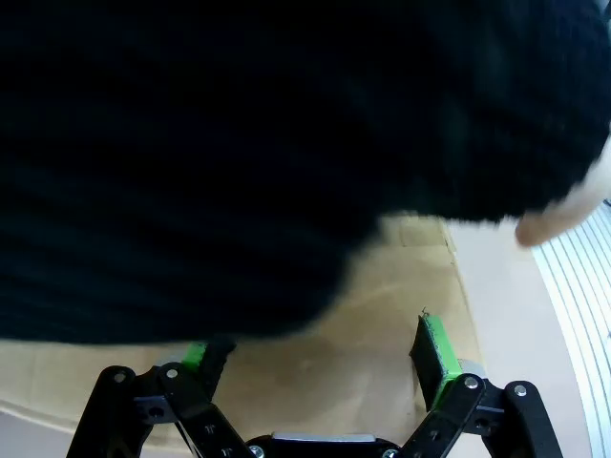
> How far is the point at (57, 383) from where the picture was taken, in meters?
around 0.215 m
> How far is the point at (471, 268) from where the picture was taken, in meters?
around 0.305 m
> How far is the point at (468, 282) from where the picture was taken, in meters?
around 0.295 m
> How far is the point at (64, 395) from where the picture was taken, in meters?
around 0.209 m
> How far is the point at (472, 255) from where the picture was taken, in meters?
around 0.315 m
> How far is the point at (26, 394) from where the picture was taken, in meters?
around 0.203 m
